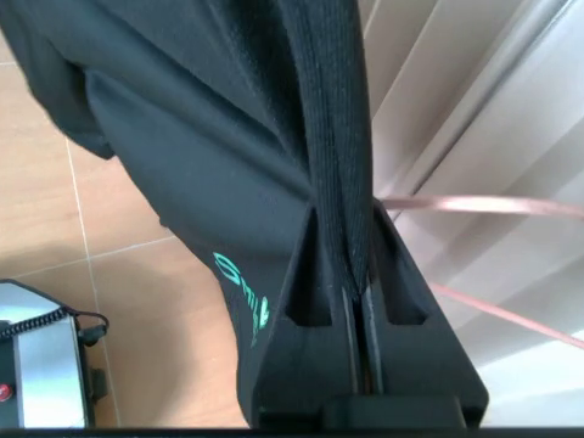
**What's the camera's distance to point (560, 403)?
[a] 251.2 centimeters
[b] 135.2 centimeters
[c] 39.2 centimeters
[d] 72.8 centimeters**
d

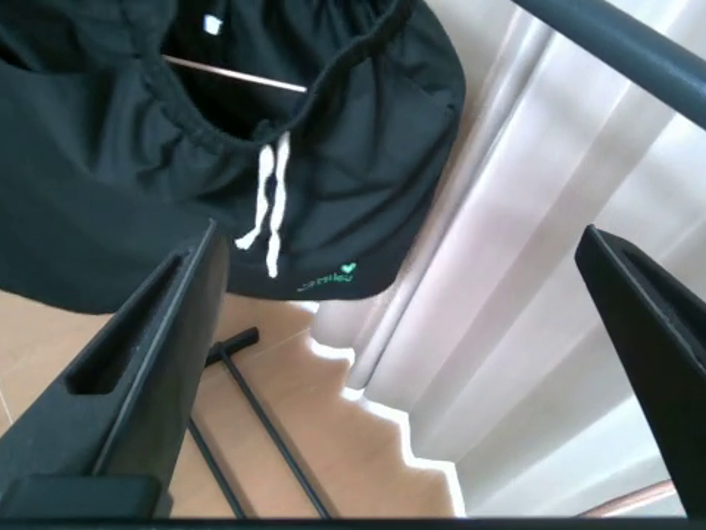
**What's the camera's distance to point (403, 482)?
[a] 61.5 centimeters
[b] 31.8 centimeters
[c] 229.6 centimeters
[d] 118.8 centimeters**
d

